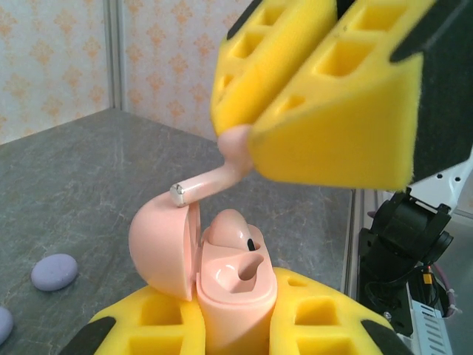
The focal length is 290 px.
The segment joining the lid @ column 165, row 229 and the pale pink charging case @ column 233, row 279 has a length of 1 inch.
